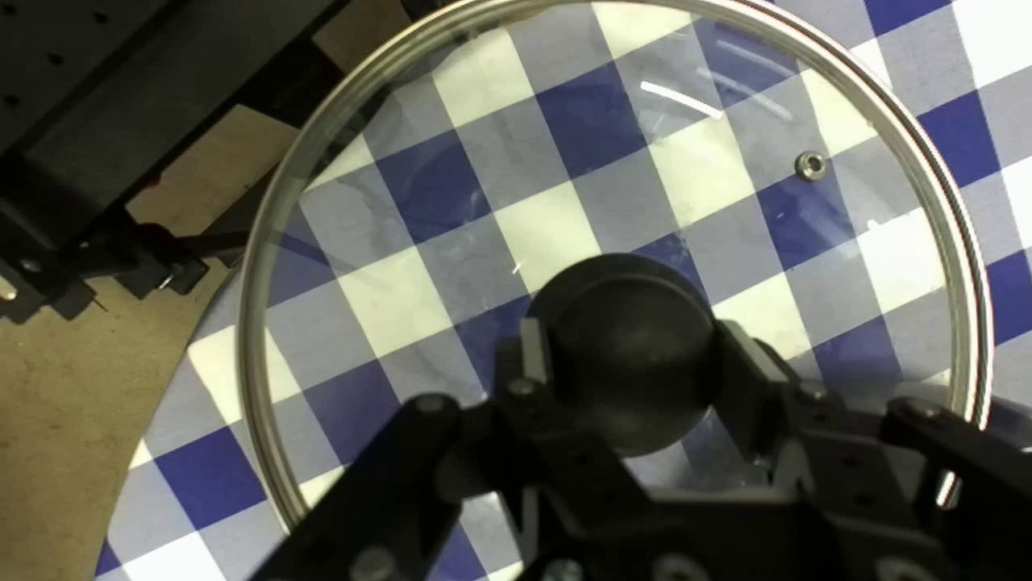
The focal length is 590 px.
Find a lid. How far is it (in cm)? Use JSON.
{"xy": [550, 134], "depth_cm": 27.7}
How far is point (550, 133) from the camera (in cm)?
27.7
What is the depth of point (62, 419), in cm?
115.9
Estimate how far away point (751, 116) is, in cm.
28.2
